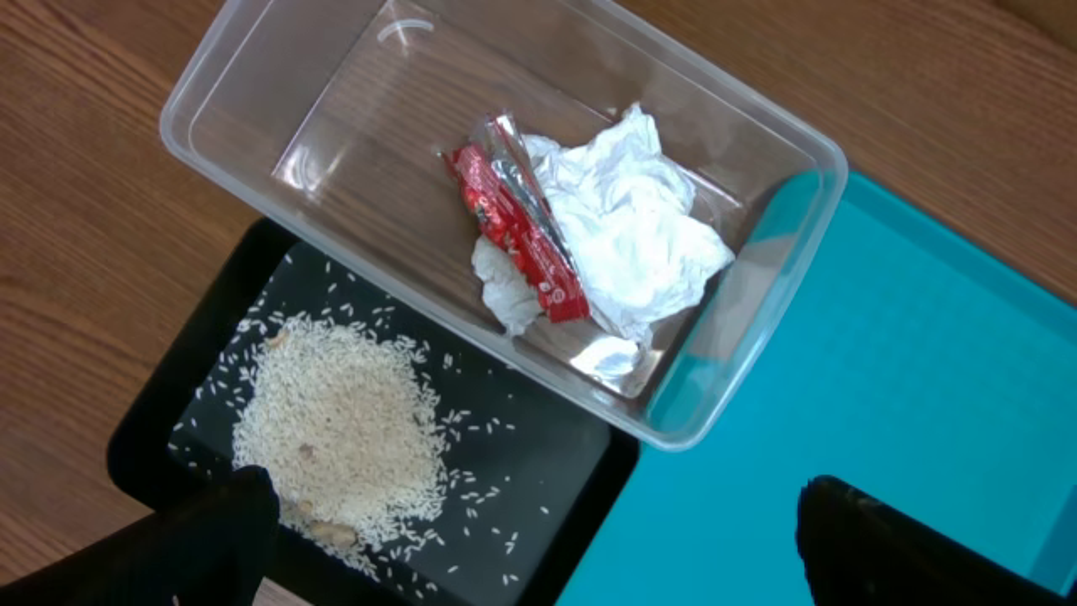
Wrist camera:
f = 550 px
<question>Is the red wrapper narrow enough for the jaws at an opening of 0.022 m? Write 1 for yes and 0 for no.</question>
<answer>0</answer>
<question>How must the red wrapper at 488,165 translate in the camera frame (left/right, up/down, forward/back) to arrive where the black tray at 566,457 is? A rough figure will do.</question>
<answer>0.05 m to the right; 0.18 m down; 0.04 m forward.</answer>
